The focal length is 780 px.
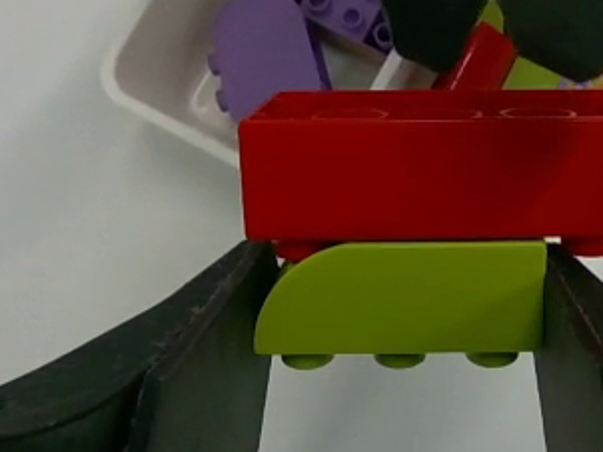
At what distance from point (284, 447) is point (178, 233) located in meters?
0.099

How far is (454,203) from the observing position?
0.386ft

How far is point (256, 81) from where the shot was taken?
313mm

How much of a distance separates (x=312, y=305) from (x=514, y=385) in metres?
0.205

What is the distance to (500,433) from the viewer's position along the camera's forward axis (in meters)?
0.305

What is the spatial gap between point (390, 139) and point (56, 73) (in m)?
0.288

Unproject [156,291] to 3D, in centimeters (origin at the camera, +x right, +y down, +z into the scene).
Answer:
(-5.9, 2.7, 34.6)

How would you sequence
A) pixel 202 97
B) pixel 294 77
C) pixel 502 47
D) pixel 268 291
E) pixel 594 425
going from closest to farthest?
pixel 594 425, pixel 268 291, pixel 502 47, pixel 294 77, pixel 202 97

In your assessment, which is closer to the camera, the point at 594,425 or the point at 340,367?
the point at 594,425

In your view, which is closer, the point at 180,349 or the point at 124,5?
the point at 180,349

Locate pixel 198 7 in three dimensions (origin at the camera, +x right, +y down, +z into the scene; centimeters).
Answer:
(-4.1, -9.0, 32.6)

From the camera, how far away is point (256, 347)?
0.438ft

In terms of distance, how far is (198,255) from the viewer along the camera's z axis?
34.4 cm

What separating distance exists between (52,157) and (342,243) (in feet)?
0.885

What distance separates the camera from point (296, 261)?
5.00 inches

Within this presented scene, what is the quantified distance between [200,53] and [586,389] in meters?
0.277

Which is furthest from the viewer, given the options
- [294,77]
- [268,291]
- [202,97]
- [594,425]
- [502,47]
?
[202,97]

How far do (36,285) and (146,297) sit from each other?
0.049m

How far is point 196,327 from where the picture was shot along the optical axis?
0.348 ft

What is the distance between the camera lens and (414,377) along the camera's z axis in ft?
1.035

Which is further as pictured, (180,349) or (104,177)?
(104,177)

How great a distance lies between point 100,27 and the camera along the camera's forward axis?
0.370 m

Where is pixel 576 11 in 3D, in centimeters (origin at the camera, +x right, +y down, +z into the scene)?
(3.0, -2.4, 8.2)
